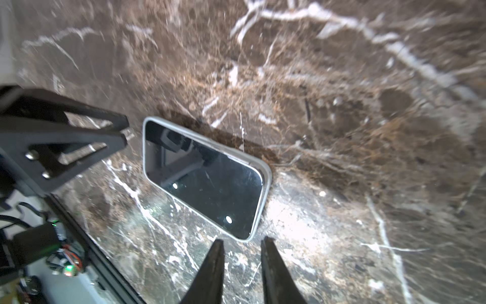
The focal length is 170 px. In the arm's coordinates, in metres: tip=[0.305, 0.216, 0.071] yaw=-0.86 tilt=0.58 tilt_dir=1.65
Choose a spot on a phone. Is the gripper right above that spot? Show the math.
Phone: pixel (218, 181)
Where the gripper would land: (273, 204)
Gap right in the picture ~ -0.049 m
Gap up in the picture ~ 0.016 m
Picture right, in the arm's axes = (cos(yaw), sin(yaw)) = (cos(-0.86), sin(-0.86)) = (0.652, -0.758)
Picture up, in the arm's axes = (-sin(yaw), cos(yaw)) = (0.758, 0.652)
Move = gap right * picture right + gap up * picture up = -0.049 * (0.652, -0.758) + 0.016 * (0.758, 0.652) = (-0.020, 0.048) m
Target = tip + move = (0.305, 0.216) + (-0.020, 0.048) = (0.285, 0.264) m
Distance to move = sqrt((-0.020)**2 + 0.048**2) = 0.052 m
Lined up (within 0.02 m)? 0.052 >= 0.02, so no
